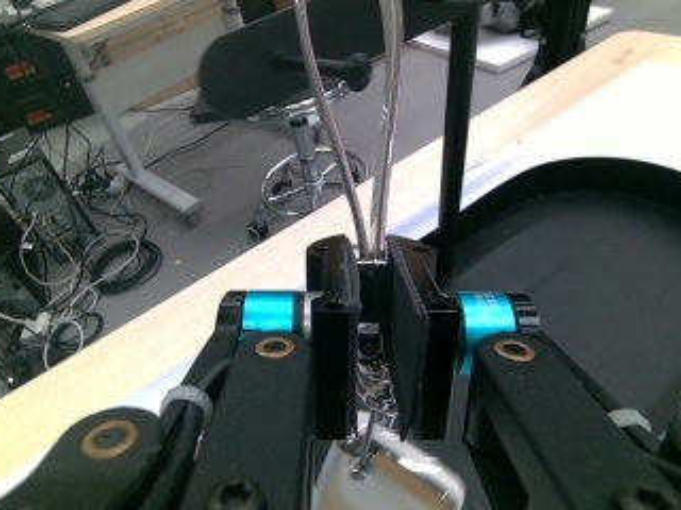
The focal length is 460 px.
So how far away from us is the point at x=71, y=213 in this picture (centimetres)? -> 142.6
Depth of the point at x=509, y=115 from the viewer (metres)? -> 0.480
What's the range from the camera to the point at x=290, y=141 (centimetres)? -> 185.1
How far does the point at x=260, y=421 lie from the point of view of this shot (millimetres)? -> 53
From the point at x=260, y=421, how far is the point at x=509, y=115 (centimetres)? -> 49.2
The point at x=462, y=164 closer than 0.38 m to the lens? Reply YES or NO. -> YES
